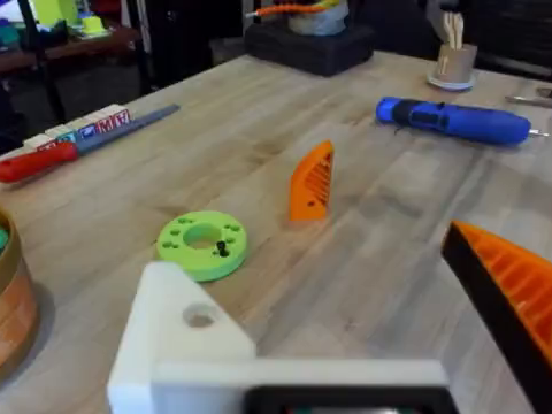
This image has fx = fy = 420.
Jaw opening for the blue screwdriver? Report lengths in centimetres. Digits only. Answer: 4.5
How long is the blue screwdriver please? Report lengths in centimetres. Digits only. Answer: 23.3
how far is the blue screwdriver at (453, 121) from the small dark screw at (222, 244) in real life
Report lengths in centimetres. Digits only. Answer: 39.9
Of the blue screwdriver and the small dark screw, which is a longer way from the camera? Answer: blue screwdriver
